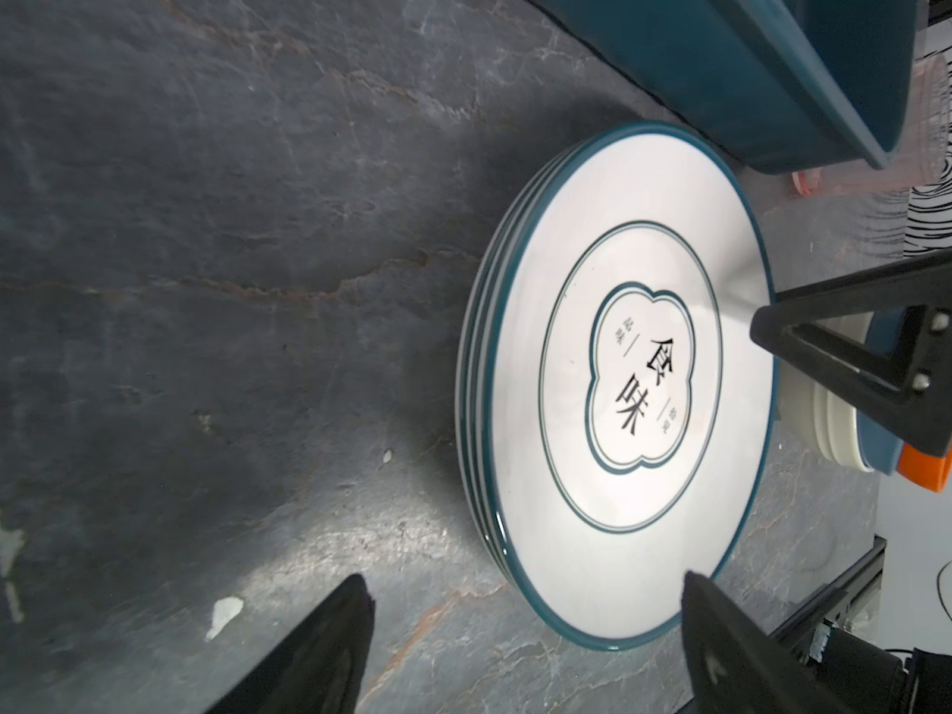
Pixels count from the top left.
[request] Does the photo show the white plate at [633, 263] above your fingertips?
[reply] yes
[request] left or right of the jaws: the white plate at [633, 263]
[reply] right
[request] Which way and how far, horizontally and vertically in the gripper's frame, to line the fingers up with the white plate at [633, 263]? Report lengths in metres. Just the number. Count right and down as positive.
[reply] (0.049, -0.045)
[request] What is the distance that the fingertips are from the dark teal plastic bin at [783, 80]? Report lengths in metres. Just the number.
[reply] 0.196
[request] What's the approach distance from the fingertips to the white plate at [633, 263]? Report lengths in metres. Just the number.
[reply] 0.114
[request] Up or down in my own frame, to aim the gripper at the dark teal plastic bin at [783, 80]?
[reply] up
